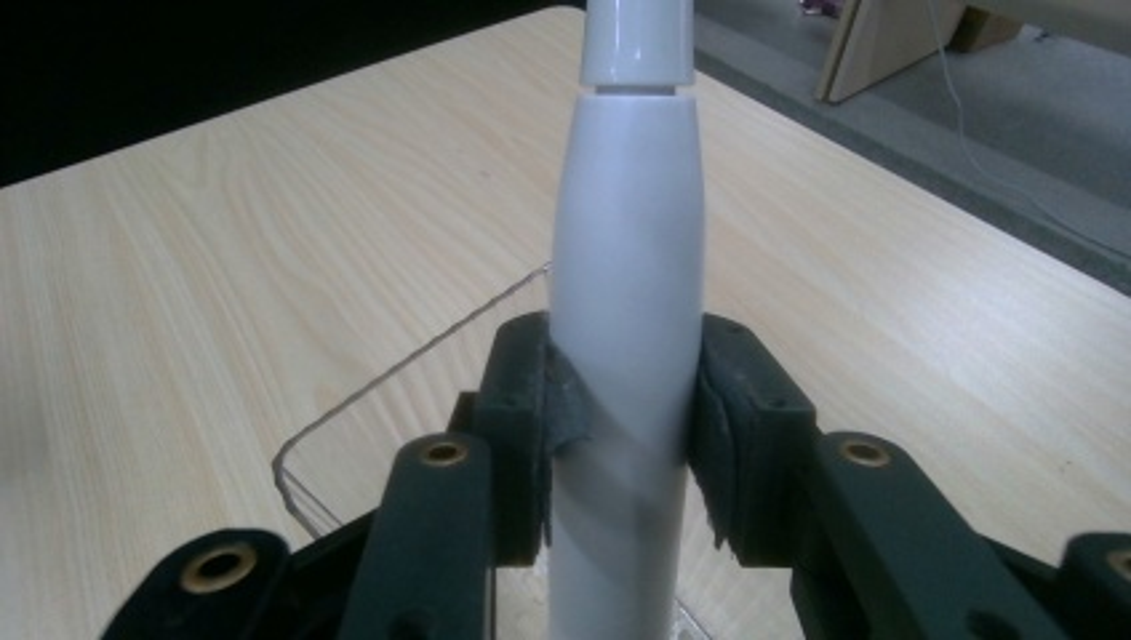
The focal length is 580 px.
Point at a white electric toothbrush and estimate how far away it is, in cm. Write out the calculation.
Pixel: (625, 286)
Endpoints: (550, 317), (699, 322)
Span in pixels = sqrt((699 - 550)^2 + (322 - 317)^2) = 149 px
True span: about 2.3 cm
Distance from the camera = focal length * true span / span in pixels = 580 * 2.3 / 149 = 9.0 cm
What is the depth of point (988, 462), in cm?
24.2
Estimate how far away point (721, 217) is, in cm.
34.7
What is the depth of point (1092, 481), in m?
0.237
